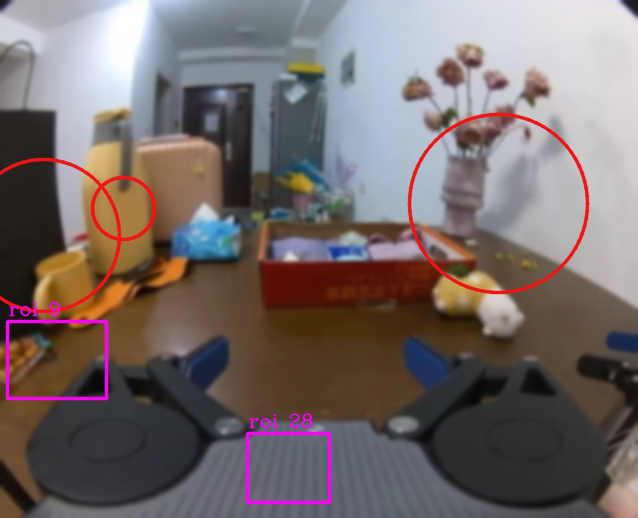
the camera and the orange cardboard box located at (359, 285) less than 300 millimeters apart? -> no
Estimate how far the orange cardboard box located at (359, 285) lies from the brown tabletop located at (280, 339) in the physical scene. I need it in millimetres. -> 134
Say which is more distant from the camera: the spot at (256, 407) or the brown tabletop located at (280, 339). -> brown tabletop located at (280, 339)
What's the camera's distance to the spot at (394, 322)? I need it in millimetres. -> 383
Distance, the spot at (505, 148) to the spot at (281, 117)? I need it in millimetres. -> 2626
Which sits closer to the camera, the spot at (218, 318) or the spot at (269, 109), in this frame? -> spot at (218, 318)
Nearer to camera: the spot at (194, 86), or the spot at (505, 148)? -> spot at (505, 148)
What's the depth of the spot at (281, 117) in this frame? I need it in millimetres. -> 2903
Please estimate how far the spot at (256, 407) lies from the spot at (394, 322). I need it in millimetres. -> 217
